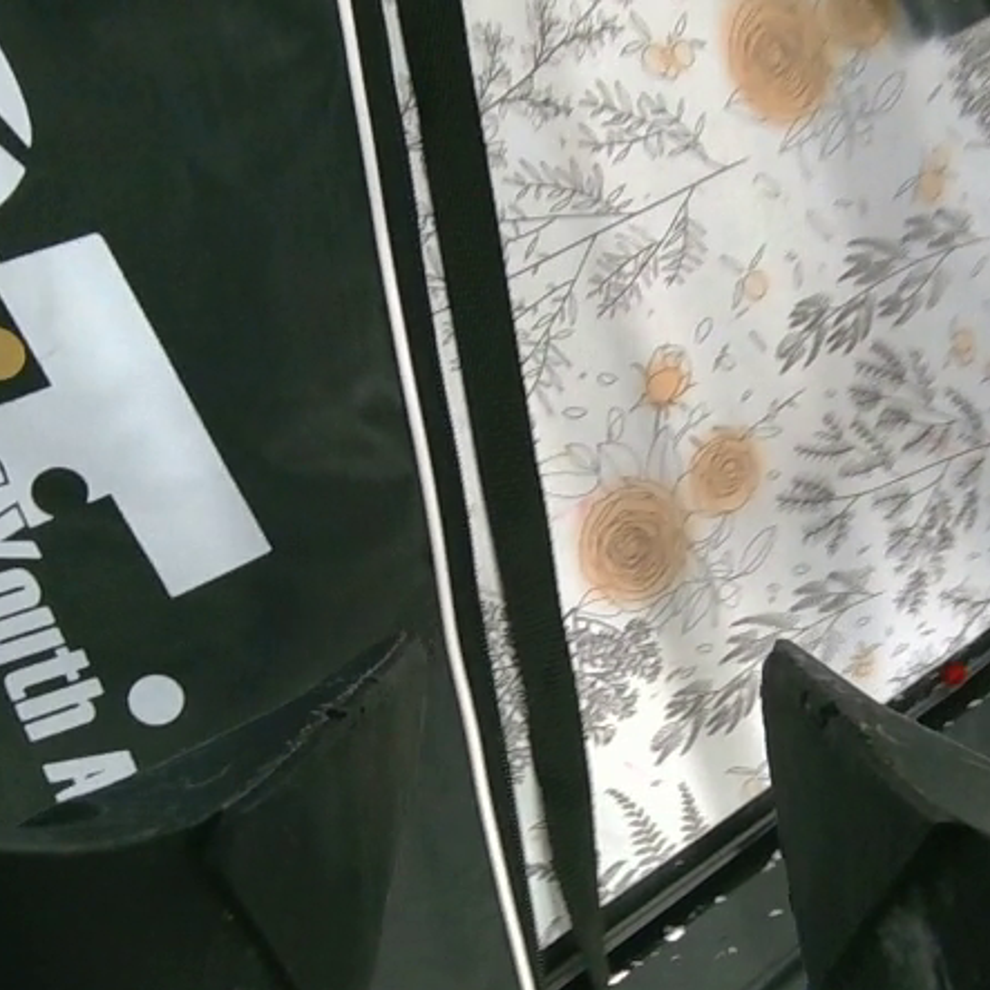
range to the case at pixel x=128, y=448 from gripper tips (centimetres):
12.6
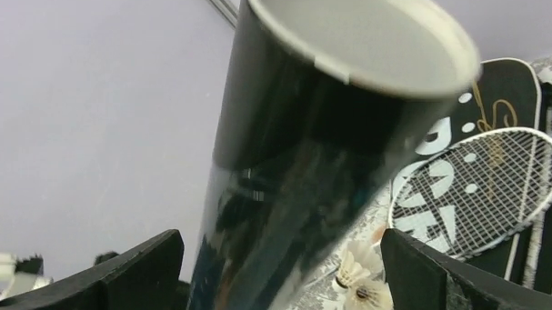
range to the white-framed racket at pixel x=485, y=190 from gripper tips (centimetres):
44.0
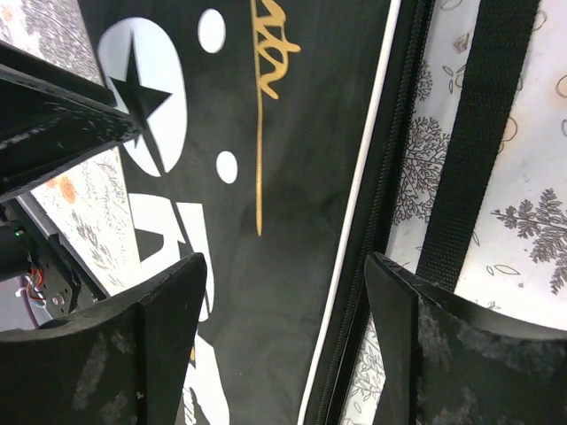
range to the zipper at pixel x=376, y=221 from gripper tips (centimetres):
4.6
